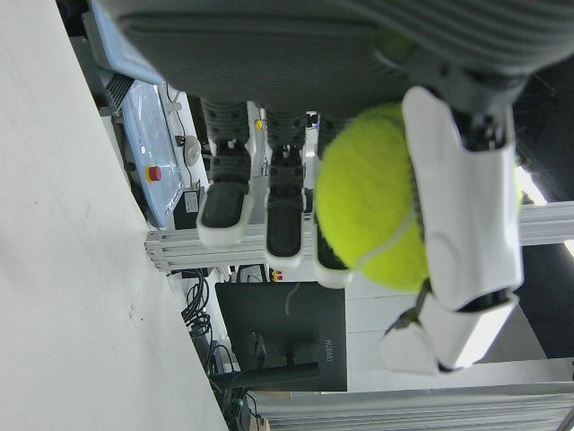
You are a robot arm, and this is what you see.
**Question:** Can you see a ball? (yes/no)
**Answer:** yes

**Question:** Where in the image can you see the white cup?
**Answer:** not found

